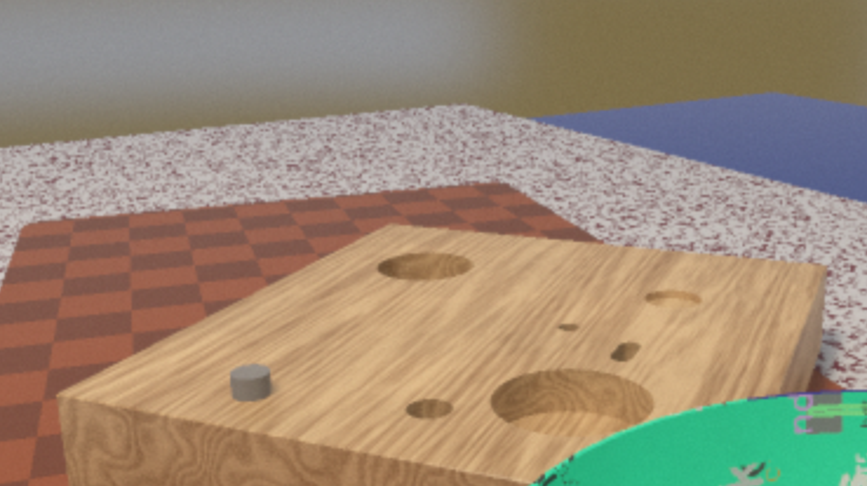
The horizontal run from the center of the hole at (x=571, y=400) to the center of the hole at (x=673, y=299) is 10 cm.
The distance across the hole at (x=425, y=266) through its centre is 4 cm.
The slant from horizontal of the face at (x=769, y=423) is 72 degrees.
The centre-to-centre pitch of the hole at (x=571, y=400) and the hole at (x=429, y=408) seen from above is 4 cm.
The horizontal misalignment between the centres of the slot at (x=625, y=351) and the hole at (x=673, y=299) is 6 cm.
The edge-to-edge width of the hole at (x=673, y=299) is 2 cm.
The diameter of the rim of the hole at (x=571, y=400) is 5 cm.
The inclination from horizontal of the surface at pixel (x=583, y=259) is 0 degrees.
